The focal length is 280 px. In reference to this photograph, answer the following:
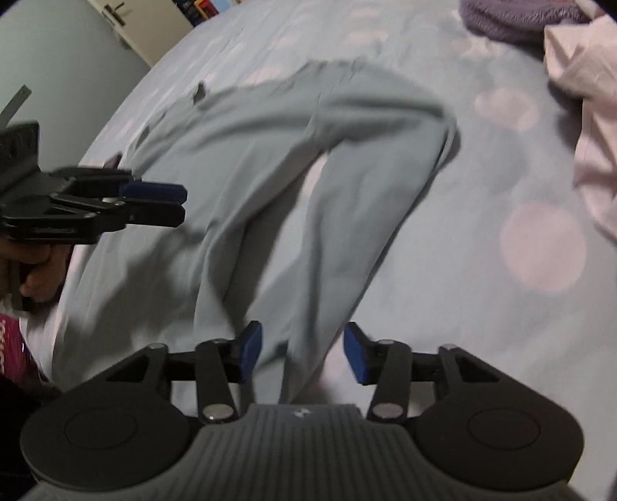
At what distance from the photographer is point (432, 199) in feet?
0.63

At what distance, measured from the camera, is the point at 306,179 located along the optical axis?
0.24m

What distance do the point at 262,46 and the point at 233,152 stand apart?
35.2cm

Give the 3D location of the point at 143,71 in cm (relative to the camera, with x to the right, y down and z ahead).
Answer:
(-123.1, -145.3, 159.4)

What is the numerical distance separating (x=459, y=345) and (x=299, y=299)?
0.10 metres

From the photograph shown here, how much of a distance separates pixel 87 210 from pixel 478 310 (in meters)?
0.26

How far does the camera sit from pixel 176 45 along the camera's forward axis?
1063 mm

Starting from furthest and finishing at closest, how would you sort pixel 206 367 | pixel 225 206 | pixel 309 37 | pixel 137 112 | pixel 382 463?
pixel 137 112 → pixel 309 37 → pixel 225 206 → pixel 206 367 → pixel 382 463

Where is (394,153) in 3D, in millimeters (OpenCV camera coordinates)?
(72, -87, 215)

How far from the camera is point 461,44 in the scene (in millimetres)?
258

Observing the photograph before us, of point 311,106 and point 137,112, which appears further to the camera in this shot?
point 137,112

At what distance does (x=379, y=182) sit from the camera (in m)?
0.21

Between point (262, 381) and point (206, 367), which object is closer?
point (206, 367)

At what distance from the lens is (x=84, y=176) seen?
0.20 metres

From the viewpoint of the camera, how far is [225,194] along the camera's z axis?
26.3 centimetres

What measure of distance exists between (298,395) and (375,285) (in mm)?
84

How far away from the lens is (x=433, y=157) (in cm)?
19.9

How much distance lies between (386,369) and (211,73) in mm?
650

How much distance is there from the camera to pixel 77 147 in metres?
1.33

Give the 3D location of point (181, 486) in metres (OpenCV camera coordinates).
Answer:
(-0.021, 0.038, 0.034)

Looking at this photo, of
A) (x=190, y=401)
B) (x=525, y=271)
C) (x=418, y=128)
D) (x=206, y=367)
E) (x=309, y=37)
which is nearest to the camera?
(x=206, y=367)

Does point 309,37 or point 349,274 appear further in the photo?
point 309,37

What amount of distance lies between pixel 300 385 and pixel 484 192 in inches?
7.14
